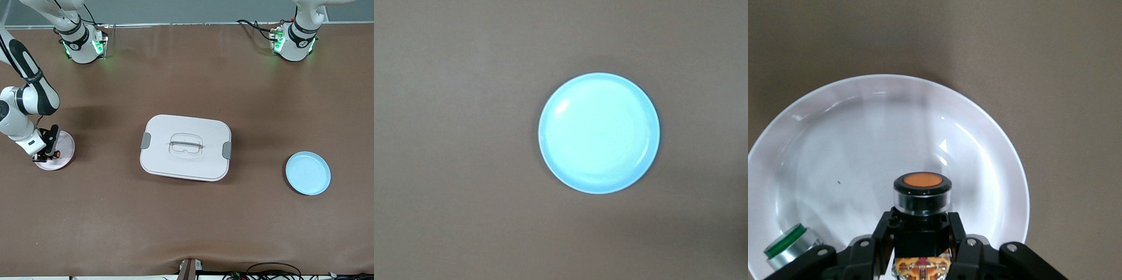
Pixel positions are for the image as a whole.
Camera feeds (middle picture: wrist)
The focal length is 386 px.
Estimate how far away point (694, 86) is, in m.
0.60
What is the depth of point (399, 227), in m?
0.65
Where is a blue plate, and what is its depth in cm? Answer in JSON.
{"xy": [599, 131], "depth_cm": 60.6}
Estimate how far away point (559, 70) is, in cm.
60.6
